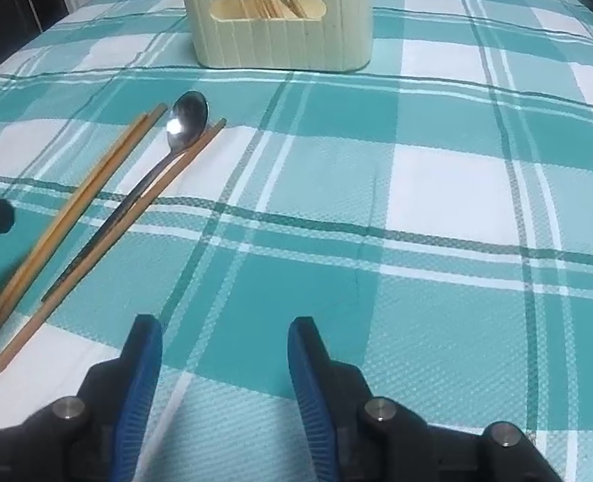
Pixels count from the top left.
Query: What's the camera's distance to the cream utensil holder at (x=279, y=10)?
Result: I'd estimate 0.30 metres.
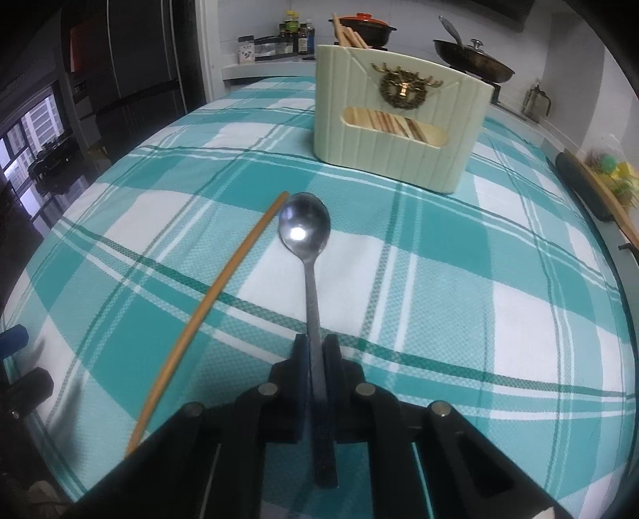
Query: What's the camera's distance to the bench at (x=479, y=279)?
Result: I'd estimate 0.15 metres.
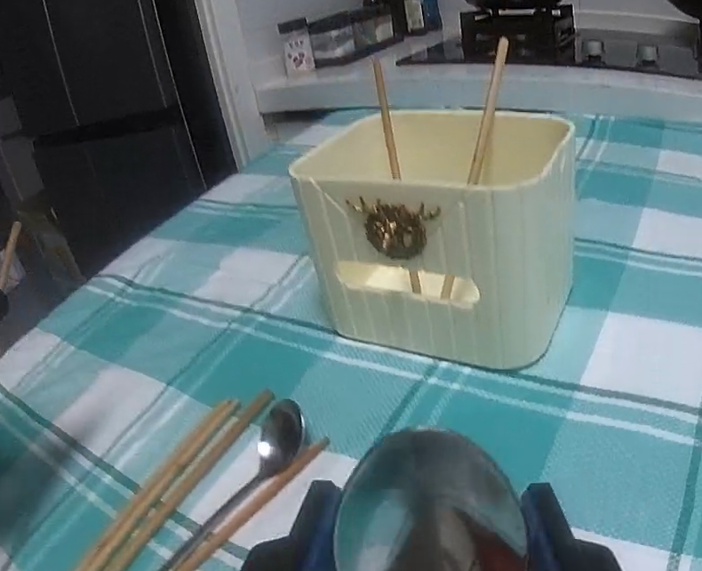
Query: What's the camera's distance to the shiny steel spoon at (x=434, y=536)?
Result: I'd estimate 0.10 metres.
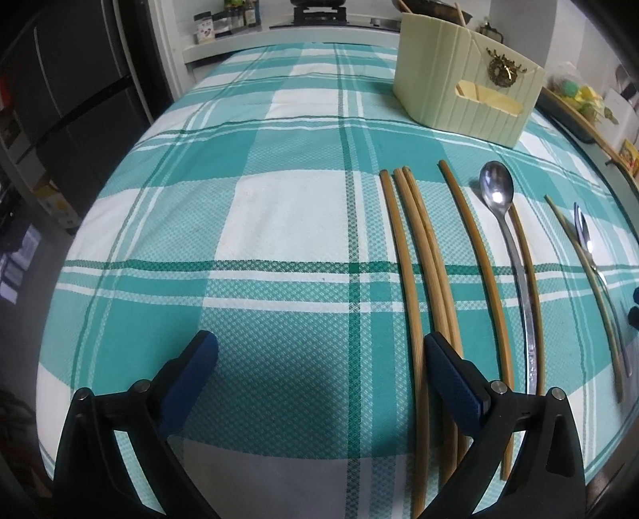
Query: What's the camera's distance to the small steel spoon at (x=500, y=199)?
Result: I'd estimate 0.15 metres.
